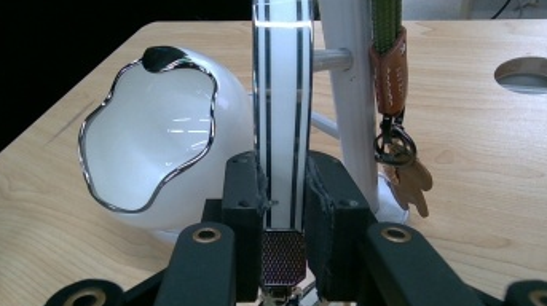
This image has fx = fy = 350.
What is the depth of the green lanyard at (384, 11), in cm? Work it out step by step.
Actual span ≈ 1.1 cm
Opposite edges: (372, 11), (401, 11)
Span in the image = 401 - 372 = 29 px
Depth = focal length · actual span / span in the image = 350 · 1.1 / 29 = 13.3 cm
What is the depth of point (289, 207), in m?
0.10
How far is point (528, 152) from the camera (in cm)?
23.8
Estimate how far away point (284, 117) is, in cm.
9.1
